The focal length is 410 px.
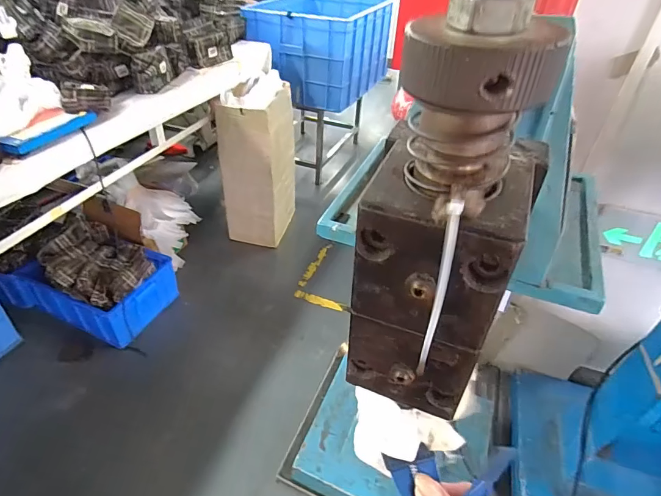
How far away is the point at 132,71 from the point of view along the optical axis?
4.464ft

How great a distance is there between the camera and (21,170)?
1019 millimetres

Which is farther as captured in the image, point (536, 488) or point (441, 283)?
point (536, 488)

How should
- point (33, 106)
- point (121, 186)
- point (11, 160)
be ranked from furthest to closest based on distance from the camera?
point (121, 186) > point (33, 106) > point (11, 160)

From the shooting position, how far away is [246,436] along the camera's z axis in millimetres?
1193

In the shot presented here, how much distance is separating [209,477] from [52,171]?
0.951 metres

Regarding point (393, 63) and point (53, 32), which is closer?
point (393, 63)

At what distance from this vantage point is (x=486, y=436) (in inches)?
46.35

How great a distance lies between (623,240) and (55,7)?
2.017 meters

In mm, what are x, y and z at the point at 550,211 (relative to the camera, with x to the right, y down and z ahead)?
(267, -44, 524)

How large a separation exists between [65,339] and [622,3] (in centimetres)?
193.0

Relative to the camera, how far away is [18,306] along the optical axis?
1.668m

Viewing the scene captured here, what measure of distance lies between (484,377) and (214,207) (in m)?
1.510

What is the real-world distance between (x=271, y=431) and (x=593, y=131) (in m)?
1.145

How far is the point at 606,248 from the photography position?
3.505 feet

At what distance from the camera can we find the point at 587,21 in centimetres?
87.7

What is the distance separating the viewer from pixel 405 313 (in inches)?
6.98

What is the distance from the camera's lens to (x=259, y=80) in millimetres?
1760

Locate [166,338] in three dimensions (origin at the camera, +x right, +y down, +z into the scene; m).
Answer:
(-0.634, 0.349, 1.550)

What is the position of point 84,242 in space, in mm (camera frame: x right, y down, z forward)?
(-914, -21, 1474)

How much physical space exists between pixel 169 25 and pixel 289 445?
1.502 m

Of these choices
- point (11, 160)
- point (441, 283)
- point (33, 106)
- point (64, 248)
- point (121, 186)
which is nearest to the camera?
point (441, 283)
